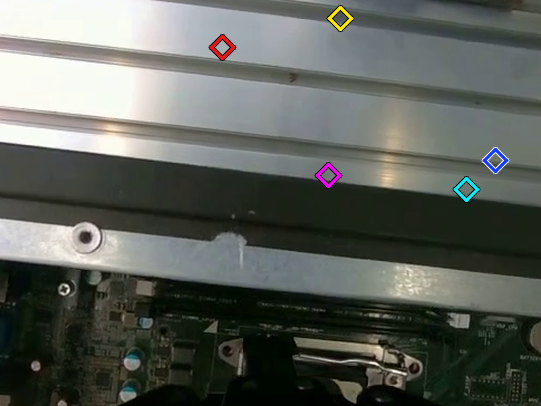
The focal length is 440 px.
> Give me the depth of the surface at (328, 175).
I'd say 25.6 cm.
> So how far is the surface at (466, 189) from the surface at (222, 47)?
About 16.4 cm apart.
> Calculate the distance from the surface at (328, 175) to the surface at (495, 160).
roughly 10.1 cm
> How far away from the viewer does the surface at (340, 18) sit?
Estimated at 26.1 cm.
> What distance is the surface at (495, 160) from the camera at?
That's 26.6 cm.
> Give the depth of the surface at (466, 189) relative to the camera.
Depth: 26.3 cm.
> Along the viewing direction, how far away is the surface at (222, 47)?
It's 25.0 cm away.
